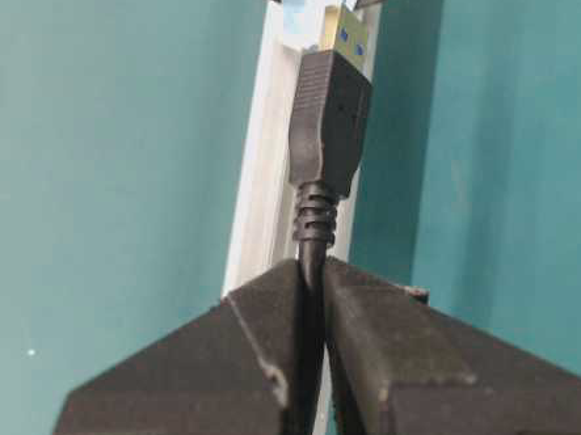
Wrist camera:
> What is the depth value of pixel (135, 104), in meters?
Its depth is about 0.243 meters.
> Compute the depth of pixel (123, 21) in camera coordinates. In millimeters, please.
249 millimeters, roughly.
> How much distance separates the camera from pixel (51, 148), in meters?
Maybe 0.239 meters.
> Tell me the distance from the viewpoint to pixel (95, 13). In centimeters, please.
The depth is 24.9 centimeters.
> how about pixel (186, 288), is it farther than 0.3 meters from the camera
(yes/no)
No
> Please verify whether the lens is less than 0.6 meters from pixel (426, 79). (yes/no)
Yes
